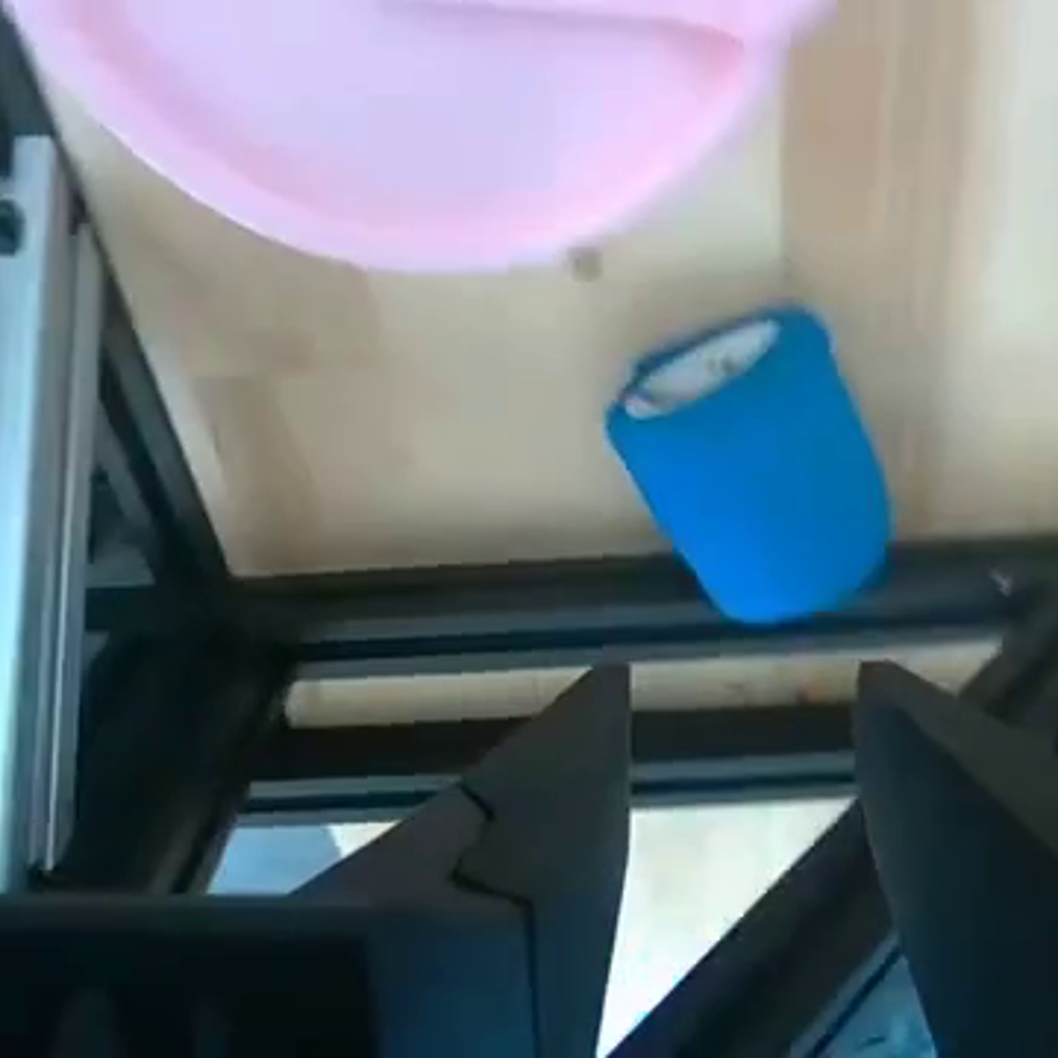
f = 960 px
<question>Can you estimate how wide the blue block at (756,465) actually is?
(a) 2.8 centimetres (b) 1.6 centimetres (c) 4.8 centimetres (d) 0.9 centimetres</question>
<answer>c</answer>
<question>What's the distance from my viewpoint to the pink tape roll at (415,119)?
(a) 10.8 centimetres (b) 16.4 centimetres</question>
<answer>a</answer>
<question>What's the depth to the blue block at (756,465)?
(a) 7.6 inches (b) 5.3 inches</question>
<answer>a</answer>
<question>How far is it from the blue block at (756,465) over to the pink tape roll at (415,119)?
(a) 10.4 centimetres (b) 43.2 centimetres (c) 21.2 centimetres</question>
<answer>a</answer>
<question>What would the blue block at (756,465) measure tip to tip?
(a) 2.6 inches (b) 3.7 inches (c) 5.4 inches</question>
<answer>a</answer>
